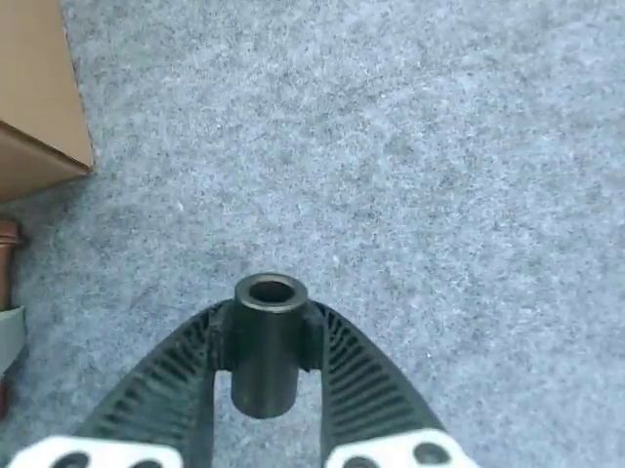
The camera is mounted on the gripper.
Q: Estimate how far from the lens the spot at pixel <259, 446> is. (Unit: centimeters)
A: 15.2 cm
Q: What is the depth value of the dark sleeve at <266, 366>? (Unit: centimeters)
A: 11.2 cm
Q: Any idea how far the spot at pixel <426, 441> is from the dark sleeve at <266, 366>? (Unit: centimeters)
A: 4.7 cm
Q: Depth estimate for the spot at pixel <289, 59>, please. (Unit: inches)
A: 6.8 in
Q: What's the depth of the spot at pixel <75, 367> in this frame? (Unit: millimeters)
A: 163 mm
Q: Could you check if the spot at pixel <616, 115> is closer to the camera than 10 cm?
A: No
